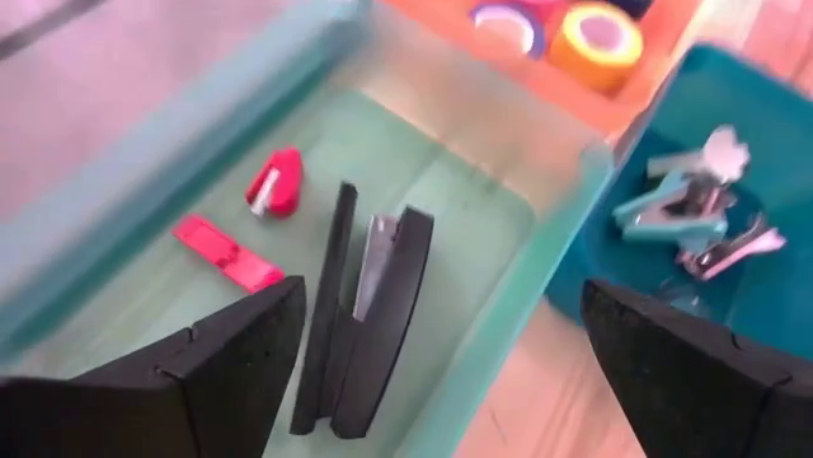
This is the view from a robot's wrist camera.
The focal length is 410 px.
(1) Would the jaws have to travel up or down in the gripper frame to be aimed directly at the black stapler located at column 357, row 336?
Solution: down
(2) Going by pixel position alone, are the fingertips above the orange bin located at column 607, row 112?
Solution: no
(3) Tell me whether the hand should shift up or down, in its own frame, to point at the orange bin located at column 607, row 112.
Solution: up
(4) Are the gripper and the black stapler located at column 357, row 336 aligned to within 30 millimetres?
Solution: no
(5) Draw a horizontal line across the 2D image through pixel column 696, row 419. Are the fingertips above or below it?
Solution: above
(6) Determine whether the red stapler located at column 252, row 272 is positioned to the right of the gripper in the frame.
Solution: no
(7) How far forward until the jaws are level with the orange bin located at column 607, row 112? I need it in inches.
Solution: 5.0 inches
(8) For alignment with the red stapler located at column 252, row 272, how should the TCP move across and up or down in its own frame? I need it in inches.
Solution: left: 3.6 inches, then down: 1.4 inches
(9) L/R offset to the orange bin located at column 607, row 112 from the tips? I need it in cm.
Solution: right: 9.4 centimetres
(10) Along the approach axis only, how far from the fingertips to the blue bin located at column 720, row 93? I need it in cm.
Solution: 18.1 centimetres
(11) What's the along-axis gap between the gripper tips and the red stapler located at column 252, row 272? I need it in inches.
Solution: 3.8 inches
